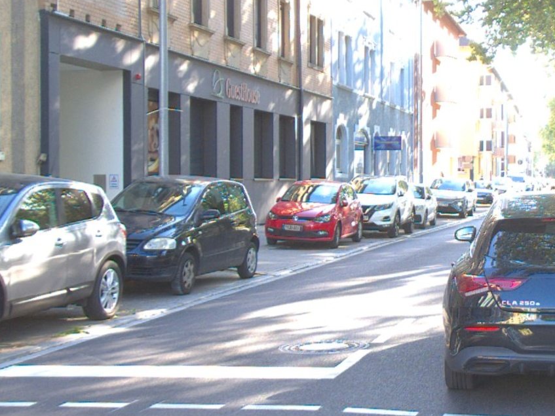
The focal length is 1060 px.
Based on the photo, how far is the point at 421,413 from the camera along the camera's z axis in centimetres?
704

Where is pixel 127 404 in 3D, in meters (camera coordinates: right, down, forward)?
(-1.05, 1.33, 7.76)

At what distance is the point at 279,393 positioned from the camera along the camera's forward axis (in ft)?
25.8

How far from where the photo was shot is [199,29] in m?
27.4

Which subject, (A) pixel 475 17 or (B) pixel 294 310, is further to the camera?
(A) pixel 475 17

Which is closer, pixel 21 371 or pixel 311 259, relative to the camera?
pixel 21 371

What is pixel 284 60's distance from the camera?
34561 millimetres

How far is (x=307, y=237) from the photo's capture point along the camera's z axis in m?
23.7

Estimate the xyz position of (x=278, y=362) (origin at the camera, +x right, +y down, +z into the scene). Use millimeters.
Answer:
(20, 1278, 9285)

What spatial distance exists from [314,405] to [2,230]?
4432 mm

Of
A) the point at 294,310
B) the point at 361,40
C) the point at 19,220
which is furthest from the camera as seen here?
the point at 361,40

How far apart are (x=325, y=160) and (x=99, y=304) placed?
2738cm

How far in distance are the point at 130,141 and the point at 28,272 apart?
12.8 m

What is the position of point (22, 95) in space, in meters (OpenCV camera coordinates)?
(-4.50, -1.91, 19.57)

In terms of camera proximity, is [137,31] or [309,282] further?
[137,31]

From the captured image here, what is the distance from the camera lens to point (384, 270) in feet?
58.3

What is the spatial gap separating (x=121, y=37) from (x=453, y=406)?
1697 centimetres

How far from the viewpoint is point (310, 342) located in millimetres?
10227

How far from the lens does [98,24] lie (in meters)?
22.1

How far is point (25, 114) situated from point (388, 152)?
33.3 m

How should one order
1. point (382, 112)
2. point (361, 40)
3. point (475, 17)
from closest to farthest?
point (475, 17) < point (361, 40) < point (382, 112)

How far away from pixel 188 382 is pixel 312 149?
31.1 m

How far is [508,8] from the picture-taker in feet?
127
